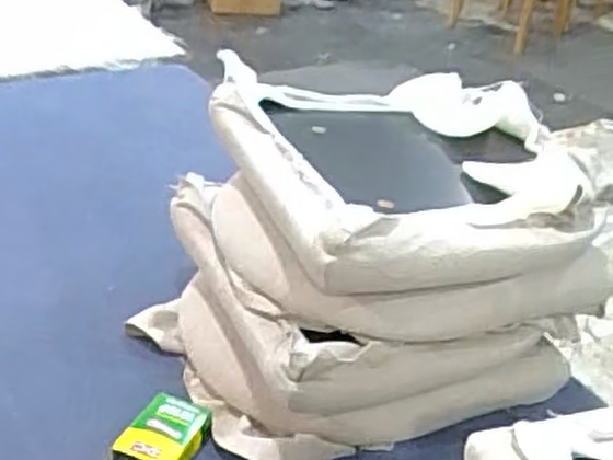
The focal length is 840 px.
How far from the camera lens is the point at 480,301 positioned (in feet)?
3.248

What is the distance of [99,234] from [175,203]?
0.227 meters

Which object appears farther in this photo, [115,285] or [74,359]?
[115,285]

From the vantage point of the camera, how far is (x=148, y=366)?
1.130 meters

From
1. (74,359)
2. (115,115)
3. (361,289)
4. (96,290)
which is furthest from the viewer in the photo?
(115,115)

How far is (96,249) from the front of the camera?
1379mm

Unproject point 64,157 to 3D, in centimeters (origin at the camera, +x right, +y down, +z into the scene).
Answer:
(-45.0, -13.2, 159.0)

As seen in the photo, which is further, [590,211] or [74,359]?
[74,359]

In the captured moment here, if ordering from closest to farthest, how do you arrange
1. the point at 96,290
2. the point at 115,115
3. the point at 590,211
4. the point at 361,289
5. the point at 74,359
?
the point at 361,289 < the point at 590,211 < the point at 74,359 < the point at 96,290 < the point at 115,115

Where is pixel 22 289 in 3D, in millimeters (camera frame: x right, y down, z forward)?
(-444, 95, 1316)

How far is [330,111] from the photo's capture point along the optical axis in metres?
1.278

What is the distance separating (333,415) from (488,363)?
205 mm

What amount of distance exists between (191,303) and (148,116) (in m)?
0.619

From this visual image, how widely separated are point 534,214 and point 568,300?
0.155 m

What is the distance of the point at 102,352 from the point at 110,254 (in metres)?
0.241

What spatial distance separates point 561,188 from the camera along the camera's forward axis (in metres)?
1.006

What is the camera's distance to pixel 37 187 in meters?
1.565

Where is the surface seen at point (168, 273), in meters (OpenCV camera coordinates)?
(-0.211, 0.068, 1.285)

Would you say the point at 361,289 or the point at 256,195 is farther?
the point at 256,195

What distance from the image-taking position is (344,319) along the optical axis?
97.4cm

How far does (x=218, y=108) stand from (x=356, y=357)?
0.444 meters

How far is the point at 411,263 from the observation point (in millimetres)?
893

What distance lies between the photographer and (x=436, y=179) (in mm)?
1157
